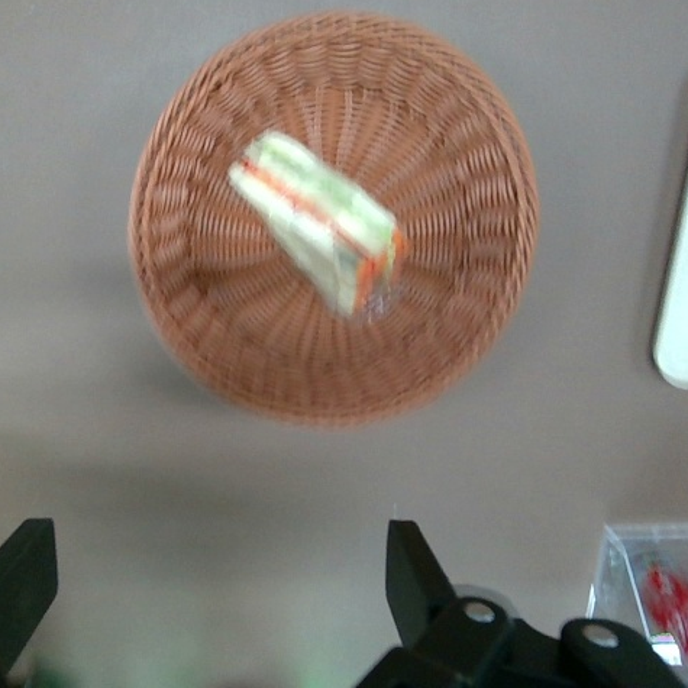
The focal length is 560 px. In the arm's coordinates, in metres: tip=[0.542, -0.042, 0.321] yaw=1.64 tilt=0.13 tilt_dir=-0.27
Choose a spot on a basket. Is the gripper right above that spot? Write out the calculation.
Basket: at (220, 333)
Where the gripper would land: (267, 301)
Error right in the image ~ -0.038 m
Error up in the image ~ -0.025 m
Image right, in the arm's axes = (cos(yaw), sin(yaw)) = (cos(1.64), sin(1.64)) = (-0.069, 0.998)
Image up, in the arm's axes = (-sin(yaw), cos(yaw)) = (-0.998, -0.069)
Move = error right * image right + error up * image up = -0.038 * (-0.069, 0.998) + (-0.025) * (-0.998, -0.069) = (0.028, -0.036) m
Goal = tip + move = (0.542, -0.042) + (0.028, -0.036) = (0.570, -0.078) m
Distance to move = sqrt(0.028**2 + (-0.036)**2) = 0.046 m
Lined up (within 0.02 m)? 0.046 >= 0.02, so no
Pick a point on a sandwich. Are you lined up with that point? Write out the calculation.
Sandwich: at (322, 242)
Where the gripper would land: (267, 301)
Error right in the image ~ 0.038 m
Error up in the image ~ 0.059 m
Image right, in the arm's axes = (cos(yaw), sin(yaw)) = (cos(1.64), sin(1.64)) = (-0.069, 0.998)
Image up, in the arm's axes = (-sin(yaw), cos(yaw)) = (-0.998, -0.069)
Move = error right * image right + error up * image up = 0.038 * (-0.069, 0.998) + 0.059 * (-0.998, -0.069) = (-0.062, 0.034) m
Goal = tip + move = (0.542, -0.042) + (-0.062, 0.034) = (0.480, -0.008) m
Distance to move = sqrt((-0.062)**2 + 0.034**2) = 0.071 m
Lined up (within 0.02 m)? 0.071 >= 0.02, so no
